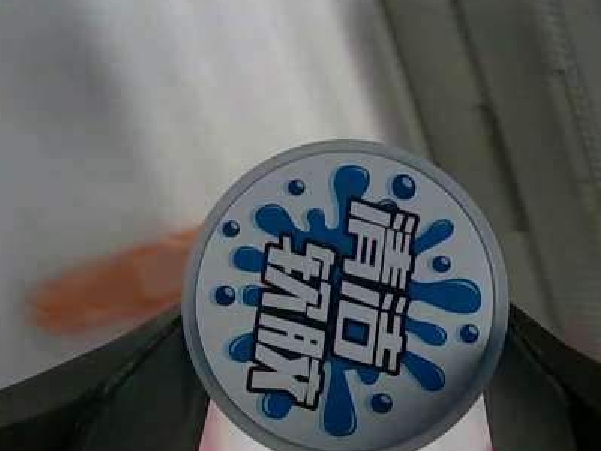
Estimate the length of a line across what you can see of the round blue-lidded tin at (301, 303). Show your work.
Real size ≈ 6.3 cm
Endpoints: (183, 303), (507, 303)
Size in pixels = 507 - 183 = 324 px
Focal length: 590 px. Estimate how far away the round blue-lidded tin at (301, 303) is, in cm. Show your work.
Depth = focal length × real size / size in pixels = 590 × 6.3 / 324 = 11.5 cm
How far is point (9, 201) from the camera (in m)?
0.214
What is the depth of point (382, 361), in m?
0.112
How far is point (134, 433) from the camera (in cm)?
9.4
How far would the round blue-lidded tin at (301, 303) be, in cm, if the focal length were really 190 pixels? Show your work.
Depth = focal length × real size / size in pixels = 190 × 6.3 / 324 = 3.7 cm
